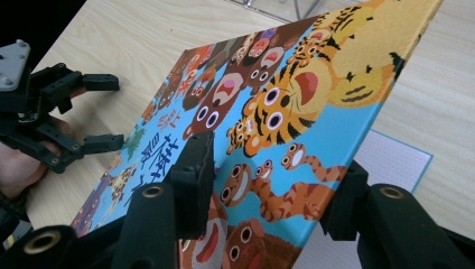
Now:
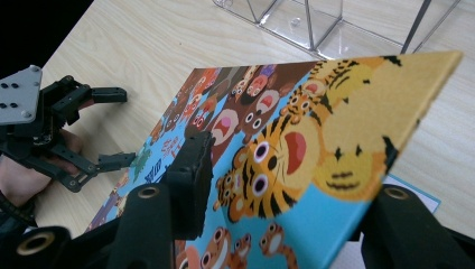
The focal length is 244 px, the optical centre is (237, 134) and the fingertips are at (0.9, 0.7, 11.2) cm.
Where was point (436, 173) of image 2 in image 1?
[427, 128]
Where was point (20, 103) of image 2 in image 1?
[3, 72]
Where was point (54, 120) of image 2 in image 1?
[42, 101]
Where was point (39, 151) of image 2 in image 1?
[26, 132]
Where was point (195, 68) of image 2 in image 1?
[186, 50]
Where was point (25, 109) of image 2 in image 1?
[6, 76]
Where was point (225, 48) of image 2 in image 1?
[215, 30]
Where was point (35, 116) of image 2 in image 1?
[17, 85]
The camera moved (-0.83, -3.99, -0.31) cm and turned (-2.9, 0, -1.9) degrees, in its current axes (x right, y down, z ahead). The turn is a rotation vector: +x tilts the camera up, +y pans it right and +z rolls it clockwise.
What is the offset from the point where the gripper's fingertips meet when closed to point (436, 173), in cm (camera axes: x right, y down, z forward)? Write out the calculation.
Match in image 1: (427, 128)
Lens distortion: small
Corrected for the turn = (427, 128) rotated by (2.9, 0, 1.9) degrees = (428, 122)
Shift in y = 122 - 173 = -51 px
Pixels from centre = 122 - 134 = -12 px
Depth = (focal length × move down - pixels from centre × move ahead) / shift = (244 × (-3.99) - (-12) × (-0.31)) / (-51) = (-973.56 - 3.72) / (-51) = -977.28 / (-51) = 19.2 cm
Right of the camera = (x - centre x) × depth / focal length = (436 - 237) × 19.2 / 244 = 15.7 cm
Down from the camera = (y - centre y) × depth / focal length = (173 - 134) × 19.2 / 244 = 3.1 cm
Offset = (right, down, depth) - fingertips = (15.7, 3.1, 19.2) - (0.9, 0.7, 11.2) = (14.8, 2.4, 8.0) cm
Would closing now pinch that exact spot? no
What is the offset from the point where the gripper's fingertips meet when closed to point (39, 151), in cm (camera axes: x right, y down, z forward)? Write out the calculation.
Match in image 1: (26, 132)
Lens distortion: small
Corrected for the turn = (26, 132) rotated by (2.9, 0, 1.9) degrees = (26, 113)
Shift in y = 113 - 151 = -38 px
Pixels from centre = 113 - 134 = -21 px
Depth = (focal length × move down - pixels from centre × move ahead) / shift = (244 × (-3.99) - (-21) × (-0.31)) / (-38) = (-973.56 - 6.51) / (-38) = -980.07 / (-38) = 25.8 cm
Right of the camera ≈ -21.1 cm
Down from the camera ≈ 1.9 cm
Offset = (right, down, depth) - fingertips = (-21.1, 1.9, 25.8) - (0.9, 0.7, 11.2) = (-22.0, 1.2, 14.6) cm
Would closing now pinch that exact spot? no
